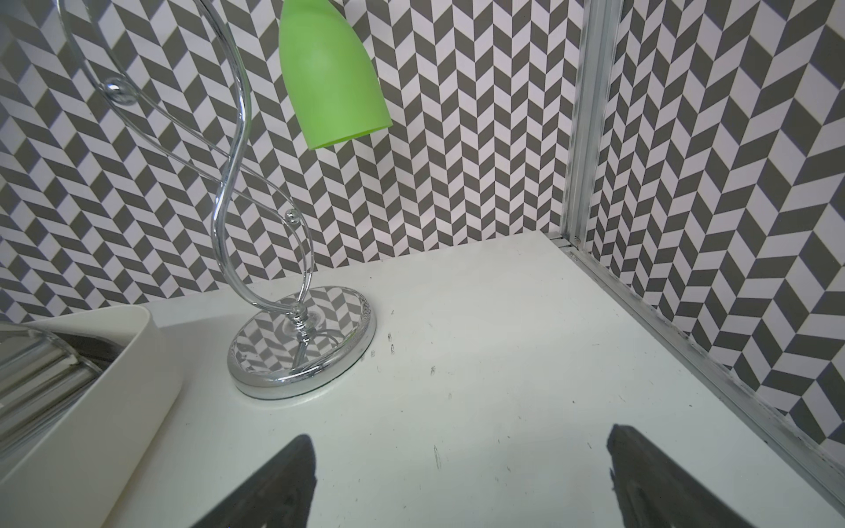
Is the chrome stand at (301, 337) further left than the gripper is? yes
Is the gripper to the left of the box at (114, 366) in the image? no
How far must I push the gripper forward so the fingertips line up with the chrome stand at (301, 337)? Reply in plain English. Roughly 7.2 inches ahead of the tips.
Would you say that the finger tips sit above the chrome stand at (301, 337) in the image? No.
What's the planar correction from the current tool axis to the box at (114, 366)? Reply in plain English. To line the gripper up with the box at (114, 366) in its own frame, it should move 8.9 inches to the left and 2.3 inches down.
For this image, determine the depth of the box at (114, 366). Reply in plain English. 8.0 inches, roughly.
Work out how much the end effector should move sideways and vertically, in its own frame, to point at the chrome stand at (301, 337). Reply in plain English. You'd move 5.6 inches to the left and 4.2 inches down.
